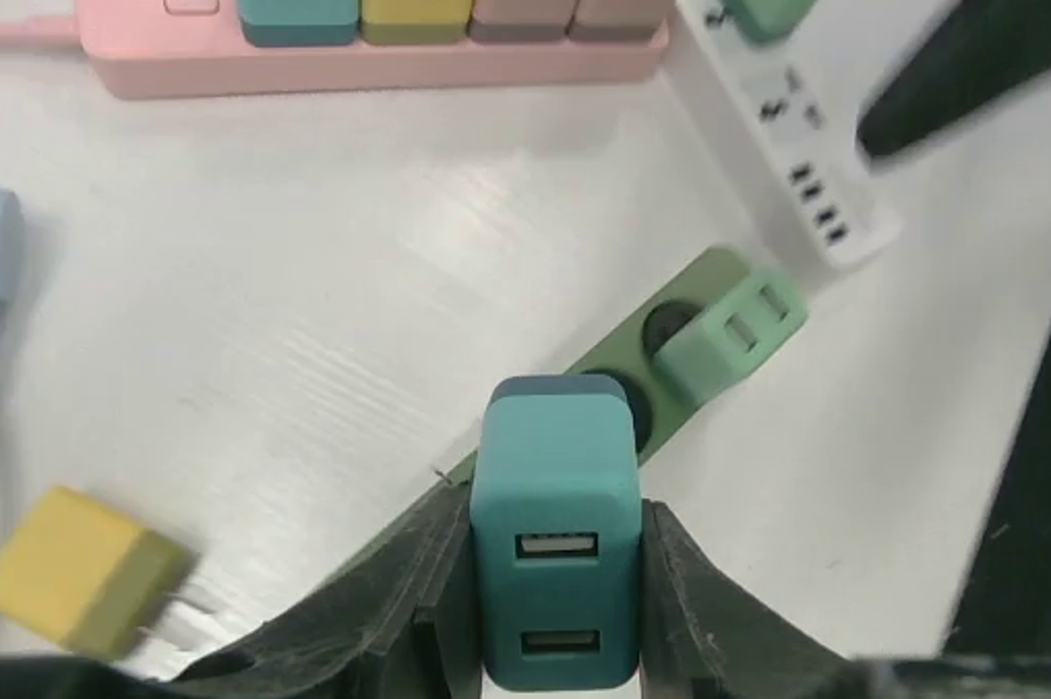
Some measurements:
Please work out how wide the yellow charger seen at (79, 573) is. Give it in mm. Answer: ~50 millimetres
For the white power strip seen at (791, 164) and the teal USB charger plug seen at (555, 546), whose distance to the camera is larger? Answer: The white power strip
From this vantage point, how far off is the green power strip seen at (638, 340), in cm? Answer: ~31.6 centimetres
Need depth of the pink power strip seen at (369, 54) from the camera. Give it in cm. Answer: ~31.6 centimetres
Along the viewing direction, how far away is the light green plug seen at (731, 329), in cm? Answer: ~27.1 centimetres
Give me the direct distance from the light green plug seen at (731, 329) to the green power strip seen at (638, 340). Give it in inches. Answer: ~2.1 inches
